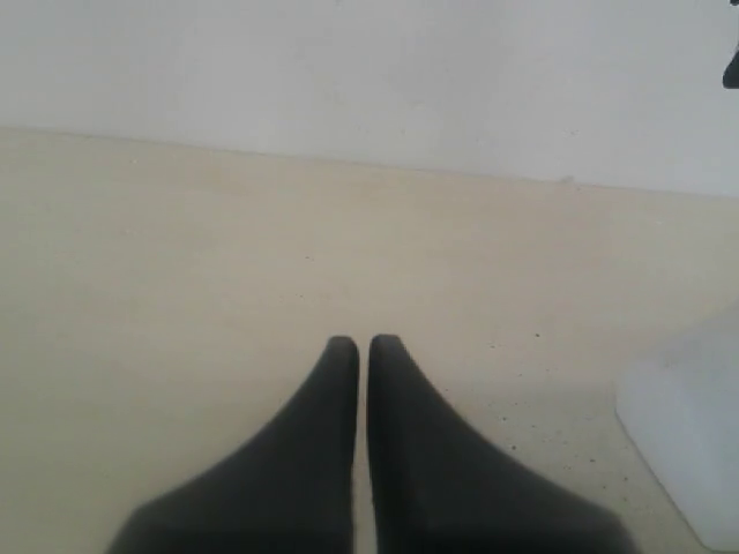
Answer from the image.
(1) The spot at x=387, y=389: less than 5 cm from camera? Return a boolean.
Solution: false
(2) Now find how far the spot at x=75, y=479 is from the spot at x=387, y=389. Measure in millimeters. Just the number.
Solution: 275
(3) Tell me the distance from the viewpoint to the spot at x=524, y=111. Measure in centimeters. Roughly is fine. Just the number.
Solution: 67
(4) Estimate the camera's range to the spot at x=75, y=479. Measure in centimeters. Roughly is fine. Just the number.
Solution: 30
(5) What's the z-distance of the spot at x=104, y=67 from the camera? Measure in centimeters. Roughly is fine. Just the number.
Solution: 61
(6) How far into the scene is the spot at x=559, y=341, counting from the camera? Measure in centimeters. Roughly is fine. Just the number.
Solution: 45
